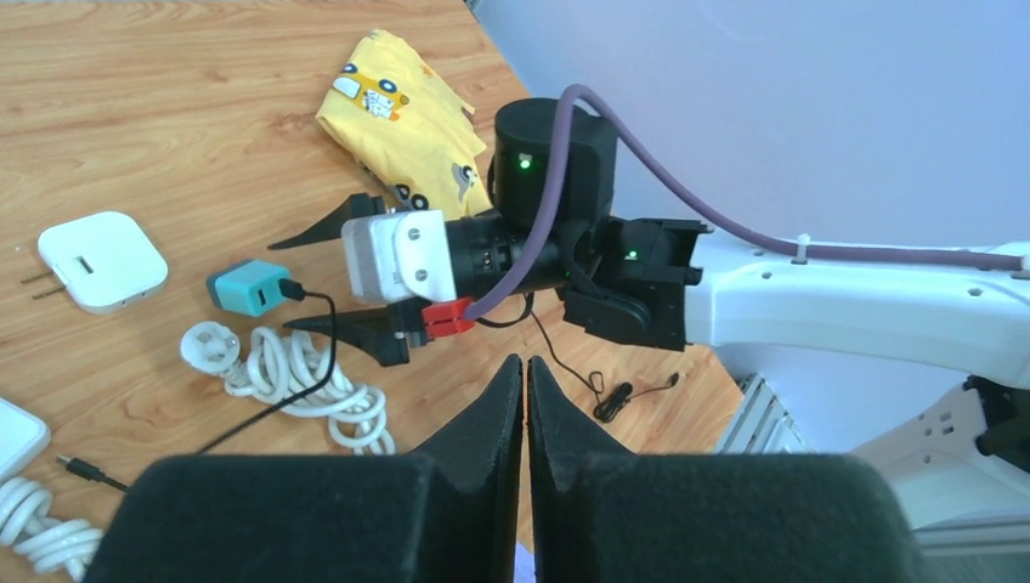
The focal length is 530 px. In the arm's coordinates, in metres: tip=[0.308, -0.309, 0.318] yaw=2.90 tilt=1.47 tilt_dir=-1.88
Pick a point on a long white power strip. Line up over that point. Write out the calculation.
Long white power strip: pixel (55, 543)
Going straight down, the gripper lands at: (293, 520)
Gap right in the image ≈ -0.121 m
Gap up in the image ≈ -0.029 m
Image right, in the arm's axes = (cos(yaw), sin(yaw)) = (cos(2.90), sin(2.90)) = (-0.971, 0.239)
Image up, in the arm's axes = (-sin(yaw), cos(yaw)) = (-0.239, -0.971)
Move = gap right × image right + gap up × image up = -0.121 × (-0.971, 0.239) + (-0.029) × (-0.239, -0.971) = (0.124, -0.001) m
Target = tip + move = (0.308, -0.309) + (0.124, -0.001) = (0.432, -0.310) m
Distance to move = √(0.124² + (-0.001)²) = 0.124 m
Lined up already (within 0.02 m)? 0.124 ≥ 0.02, so no
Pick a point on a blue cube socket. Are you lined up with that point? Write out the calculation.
Blue cube socket: pixel (244, 292)
Going straight down, the gripper lands at: (293, 520)
Gap right in the image ≈ -0.077 m
Gap up in the image ≈ 0.128 m
Image right, in the arm's axes = (cos(yaw), sin(yaw)) = (cos(2.90), sin(2.90)) = (-0.971, 0.239)
Image up, in the arm's axes = (-sin(yaw), cos(yaw)) = (-0.239, -0.971)
Move = gap right × image right + gap up × image up = -0.077 × (-0.971, 0.239) + 0.128 × (-0.239, -0.971) = (0.044, -0.143) m
Target = tip + move = (0.308, -0.309) + (0.044, -0.143) = (0.352, -0.452) m
Distance to move = √(0.044² + (-0.143)²) = 0.150 m
Lined up (within 0.02 m)? 0.150 ≥ 0.02, so no
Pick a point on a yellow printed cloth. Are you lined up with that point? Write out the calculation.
Yellow printed cloth: pixel (395, 115)
Going straight down, the gripper lands at: (293, 520)
Gap right in the image ≈ -0.005 m, after correcting for the viewing angle (in raw pixels, the point is right of the landing spot)
Gap up in the image ≈ 0.374 m
Image right, in the arm's axes = (cos(yaw), sin(yaw)) = (cos(2.90), sin(2.90)) = (-0.971, 0.239)
Image up, in the arm's axes = (-sin(yaw), cos(yaw)) = (-0.239, -0.971)
Move = gap right × image right + gap up × image up = -0.005 × (-0.971, 0.239) + 0.374 × (-0.239, -0.971) = (-0.085, -0.364) m
Target = tip + move = (0.308, -0.309) + (-0.085, -0.364) = (0.223, -0.673) m
Distance to move = √((-0.085)² + (-0.364)²) = 0.374 m
Lined up (within 0.02 m)? 0.374 ≥ 0.02, so no
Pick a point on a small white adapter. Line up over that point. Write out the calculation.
Small white adapter: pixel (97, 252)
Going straight down, the gripper lands at: (293, 520)
Gap right in the image ≈ -0.171 m
Gap up in the image ≈ 0.148 m
Image right, in the arm's axes = (cos(yaw), sin(yaw)) = (cos(2.90), sin(2.90)) = (-0.971, 0.239)
Image up, in the arm's axes = (-sin(yaw), cos(yaw)) = (-0.239, -0.971)
Move = gap right × image right + gap up × image up = -0.171 × (-0.971, 0.239) + 0.148 × (-0.239, -0.971) = (0.131, -0.185) m
Target = tip + move = (0.308, -0.309) + (0.131, -0.185) = (0.439, -0.494) m
Distance to move = √(0.131² + (-0.185)²) = 0.227 m
Lined up already (within 0.02 m)? 0.227 ≥ 0.02, so no
